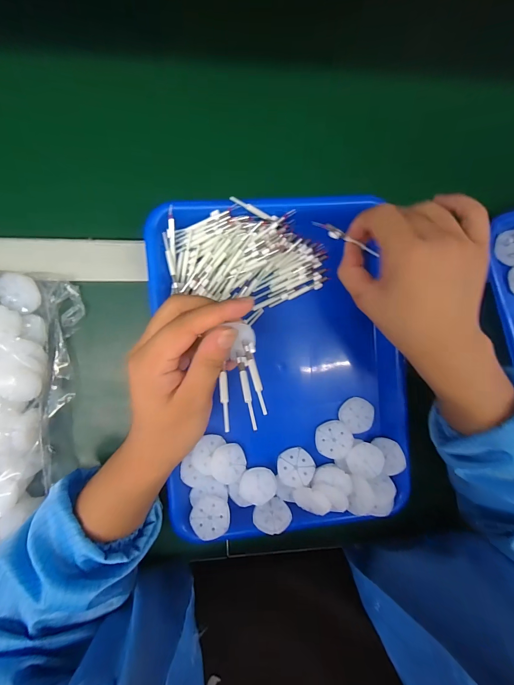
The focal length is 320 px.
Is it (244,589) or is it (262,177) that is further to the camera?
(262,177)

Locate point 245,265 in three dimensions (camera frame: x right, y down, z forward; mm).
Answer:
(-11, -77, 314)

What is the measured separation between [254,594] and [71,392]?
10.24 inches

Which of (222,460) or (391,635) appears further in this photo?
(222,460)

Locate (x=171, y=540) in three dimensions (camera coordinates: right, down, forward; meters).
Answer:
(-0.090, 0.210, 0.333)

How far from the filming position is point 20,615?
0.793ft

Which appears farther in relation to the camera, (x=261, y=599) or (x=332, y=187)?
(x=332, y=187)

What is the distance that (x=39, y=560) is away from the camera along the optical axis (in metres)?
0.24

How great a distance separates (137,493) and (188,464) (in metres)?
0.06

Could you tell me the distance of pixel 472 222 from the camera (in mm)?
251

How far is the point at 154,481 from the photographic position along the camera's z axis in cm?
25.7

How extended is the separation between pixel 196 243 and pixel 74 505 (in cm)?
25.2

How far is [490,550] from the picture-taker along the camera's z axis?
27.5 centimetres

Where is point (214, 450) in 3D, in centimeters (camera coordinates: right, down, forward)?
(-4.3, 10.8, 31.7)

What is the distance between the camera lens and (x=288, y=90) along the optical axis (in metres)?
0.66

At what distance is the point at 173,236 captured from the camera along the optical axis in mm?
303

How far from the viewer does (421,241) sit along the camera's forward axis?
0.23m

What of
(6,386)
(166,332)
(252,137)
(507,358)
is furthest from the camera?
(252,137)

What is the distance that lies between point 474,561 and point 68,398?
1.306ft

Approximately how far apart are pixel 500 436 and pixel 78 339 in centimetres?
39.4

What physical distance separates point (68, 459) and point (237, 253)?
0.26m

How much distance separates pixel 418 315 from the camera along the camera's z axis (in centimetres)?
25.1

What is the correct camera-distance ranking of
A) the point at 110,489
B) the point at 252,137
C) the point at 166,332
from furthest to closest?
the point at 252,137 > the point at 110,489 > the point at 166,332
